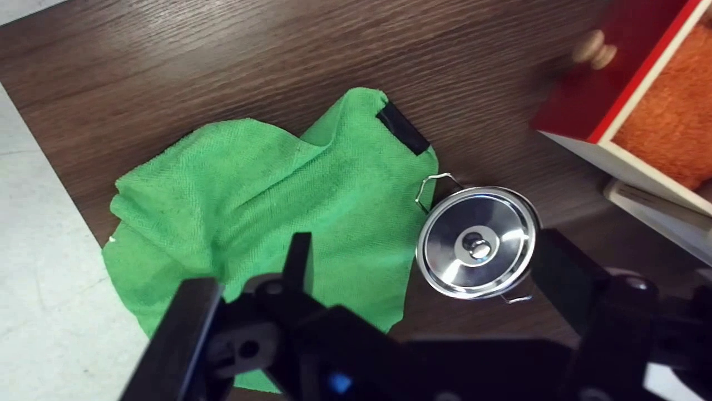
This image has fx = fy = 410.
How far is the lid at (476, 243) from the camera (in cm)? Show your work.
Actual size ≈ 10.1 cm
Edges: (462, 299), (491, 186)
Apparent size = √((491 − 462)² + (299 − 186)²) = 117 px
Distance from the camera = focal length × actual size / apparent size = 410 × 10.1 / 117 = 35.4 cm
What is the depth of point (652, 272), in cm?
38.9
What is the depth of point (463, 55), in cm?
31.4
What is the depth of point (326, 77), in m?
0.313
